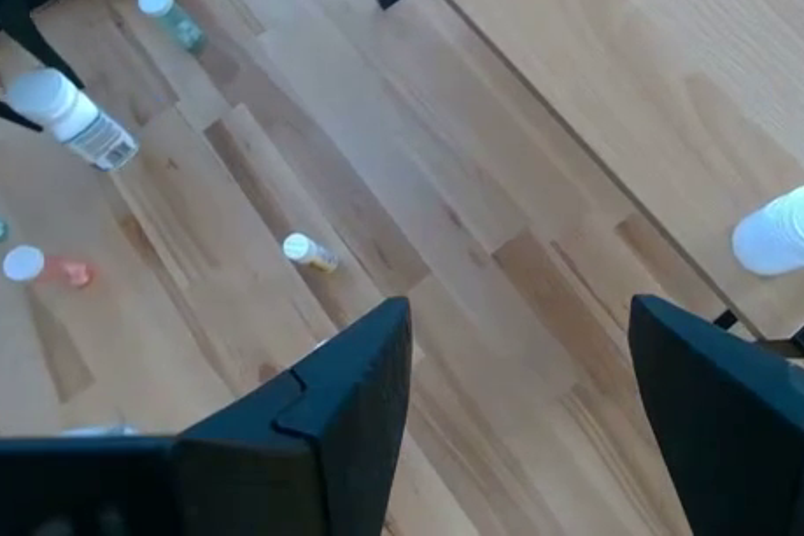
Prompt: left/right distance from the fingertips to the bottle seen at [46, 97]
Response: left: 31.0 centimetres

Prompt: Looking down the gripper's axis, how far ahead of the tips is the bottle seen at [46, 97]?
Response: about 29.7 centimetres

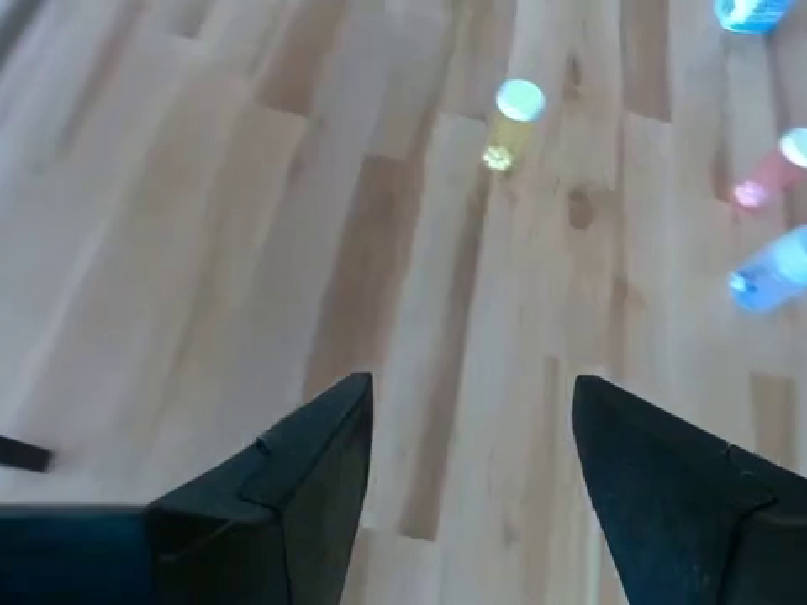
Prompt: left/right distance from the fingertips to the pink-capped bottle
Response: right: 22.0 centimetres

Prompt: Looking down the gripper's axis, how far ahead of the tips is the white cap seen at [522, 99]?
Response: about 24.8 centimetres

